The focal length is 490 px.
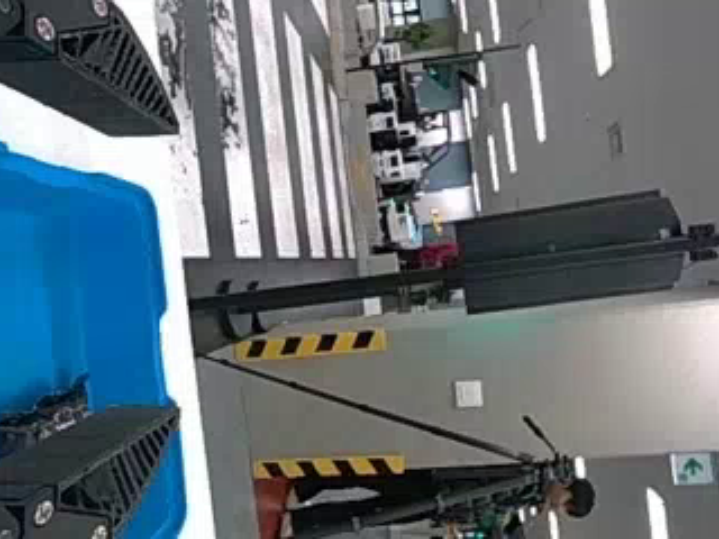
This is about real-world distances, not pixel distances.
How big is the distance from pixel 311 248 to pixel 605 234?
2.941 meters

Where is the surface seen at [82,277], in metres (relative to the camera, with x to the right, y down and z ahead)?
(-0.256, 0.007, 0.446)

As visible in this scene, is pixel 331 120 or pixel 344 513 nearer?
pixel 344 513

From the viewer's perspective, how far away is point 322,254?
4702mm

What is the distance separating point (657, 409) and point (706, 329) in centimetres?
43.1

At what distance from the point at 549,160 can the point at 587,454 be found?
4.969 m

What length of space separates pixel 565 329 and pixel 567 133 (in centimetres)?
395.8

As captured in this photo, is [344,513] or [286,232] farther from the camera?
[286,232]

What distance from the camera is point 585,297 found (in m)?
1.713

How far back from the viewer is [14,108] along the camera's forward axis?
405 mm

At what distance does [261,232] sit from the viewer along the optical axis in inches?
122.43

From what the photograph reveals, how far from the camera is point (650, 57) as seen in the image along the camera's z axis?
3.441m

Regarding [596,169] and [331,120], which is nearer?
[596,169]

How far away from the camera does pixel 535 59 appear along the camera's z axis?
253.90 inches

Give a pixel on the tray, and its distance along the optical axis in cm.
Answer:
(113, 304), 45.0 cm

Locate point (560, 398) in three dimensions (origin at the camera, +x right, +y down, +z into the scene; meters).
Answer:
(0.954, 0.614, 2.319)

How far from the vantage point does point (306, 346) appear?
8.311ft

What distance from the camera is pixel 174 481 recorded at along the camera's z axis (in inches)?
17.68
